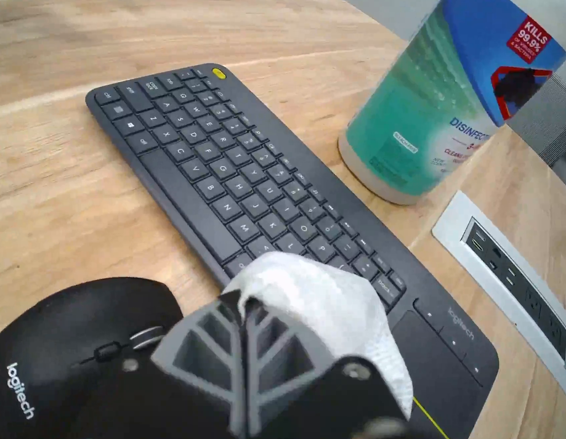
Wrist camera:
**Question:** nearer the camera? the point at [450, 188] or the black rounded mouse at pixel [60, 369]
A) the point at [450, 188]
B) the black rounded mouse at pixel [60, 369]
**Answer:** B

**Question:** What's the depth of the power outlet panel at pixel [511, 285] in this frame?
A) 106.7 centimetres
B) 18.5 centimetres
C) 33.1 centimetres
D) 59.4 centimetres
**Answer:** C

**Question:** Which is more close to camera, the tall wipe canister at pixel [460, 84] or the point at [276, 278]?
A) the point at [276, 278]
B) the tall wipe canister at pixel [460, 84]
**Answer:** A

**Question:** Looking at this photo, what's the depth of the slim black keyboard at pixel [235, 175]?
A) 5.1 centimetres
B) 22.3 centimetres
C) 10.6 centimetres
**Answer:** B

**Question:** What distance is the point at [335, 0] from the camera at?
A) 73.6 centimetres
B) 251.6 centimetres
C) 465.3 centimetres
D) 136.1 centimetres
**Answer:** A

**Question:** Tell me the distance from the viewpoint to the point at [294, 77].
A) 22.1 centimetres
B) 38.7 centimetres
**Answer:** B

